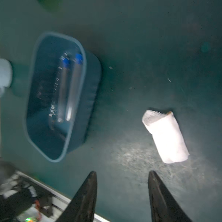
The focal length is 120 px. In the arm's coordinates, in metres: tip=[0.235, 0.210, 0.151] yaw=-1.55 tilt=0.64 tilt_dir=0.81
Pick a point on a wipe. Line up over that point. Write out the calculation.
Wipe: at (165, 136)
Spot straight below the gripper: (160, 138)
Offset right in the picture ≈ 0.008 m
Offset up in the picture ≈ 0.004 m
Picture right, in the arm's axes = (cos(yaw), sin(yaw)) = (cos(-1.55), sin(-1.55)) = (0.021, -1.000)
Picture up, in the arm's axes = (-sin(yaw), cos(yaw)) = (1.000, 0.021)
Move = offset right × picture right + offset up × picture up = 0.008 × (0.021, -1.000) + 0.004 × (1.000, 0.021) = (0.004, -0.008) m
New position = tip + move = (0.235, 0.210) + (0.004, -0.008) = (0.239, 0.202) m
Length of the move = √(0.004² + (-0.008)²) = 0.009 m
Lined up before moving (within 0.02 m)? 0.009 < 0.02, so yes
